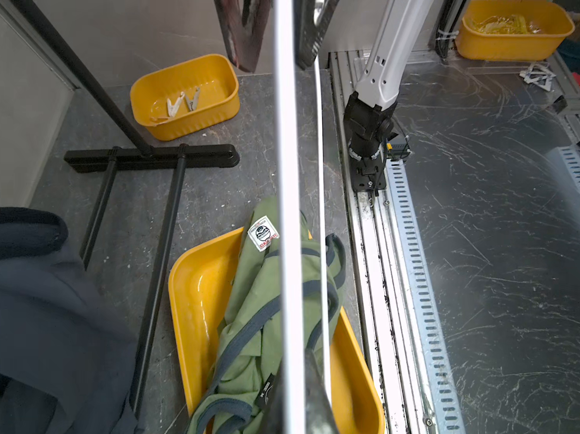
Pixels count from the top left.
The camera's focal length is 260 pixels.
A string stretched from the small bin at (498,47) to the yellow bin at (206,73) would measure 74 centimeters.
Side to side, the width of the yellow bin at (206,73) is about 18 centimeters.
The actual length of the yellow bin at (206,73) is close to 26 centimeters.
